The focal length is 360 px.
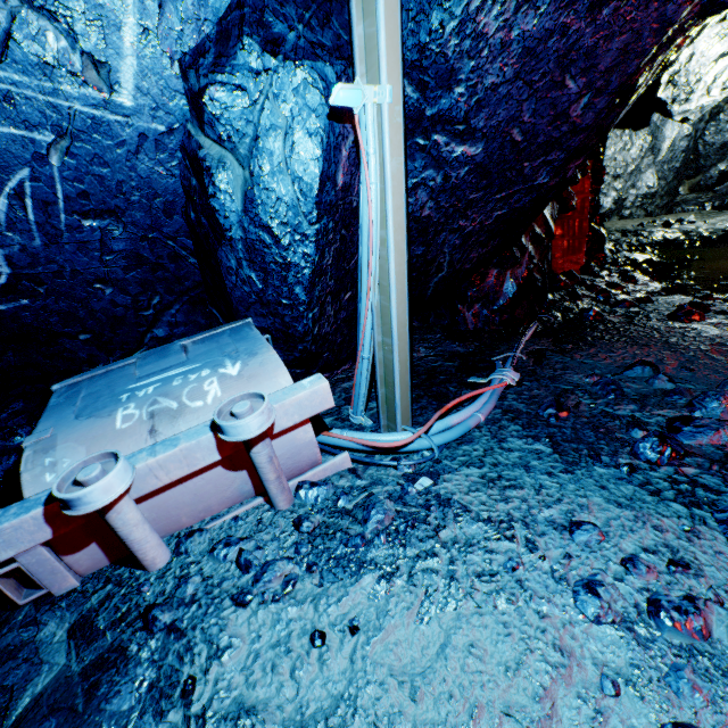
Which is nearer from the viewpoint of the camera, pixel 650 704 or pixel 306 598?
pixel 650 704

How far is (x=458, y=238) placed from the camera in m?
3.23

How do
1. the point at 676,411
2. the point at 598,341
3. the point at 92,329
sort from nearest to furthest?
the point at 676,411
the point at 92,329
the point at 598,341

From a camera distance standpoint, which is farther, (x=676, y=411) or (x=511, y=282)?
(x=511, y=282)

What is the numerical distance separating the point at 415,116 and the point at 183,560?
281 centimetres

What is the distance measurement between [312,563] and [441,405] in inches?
62.0

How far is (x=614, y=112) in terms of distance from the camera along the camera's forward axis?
2.51m

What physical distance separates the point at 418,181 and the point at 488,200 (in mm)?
674

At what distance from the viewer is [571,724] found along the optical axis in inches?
41.3

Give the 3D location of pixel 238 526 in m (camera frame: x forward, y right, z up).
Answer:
(1.93, -0.67, -0.86)

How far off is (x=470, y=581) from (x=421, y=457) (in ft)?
2.78

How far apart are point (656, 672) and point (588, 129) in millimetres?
2993

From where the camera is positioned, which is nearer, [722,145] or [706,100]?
[706,100]

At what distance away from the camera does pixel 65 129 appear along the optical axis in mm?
1939

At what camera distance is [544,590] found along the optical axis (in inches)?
54.9

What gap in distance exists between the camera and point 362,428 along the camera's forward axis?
270 centimetres

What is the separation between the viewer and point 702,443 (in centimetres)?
203

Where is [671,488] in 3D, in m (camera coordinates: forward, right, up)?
(1.77, 1.49, -0.60)

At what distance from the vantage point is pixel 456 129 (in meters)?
2.31

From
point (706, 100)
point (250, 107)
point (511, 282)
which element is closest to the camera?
point (250, 107)

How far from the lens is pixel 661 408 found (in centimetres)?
238

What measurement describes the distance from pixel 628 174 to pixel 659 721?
15037mm

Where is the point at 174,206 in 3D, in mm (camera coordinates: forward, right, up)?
(2467, -1284, 1068)
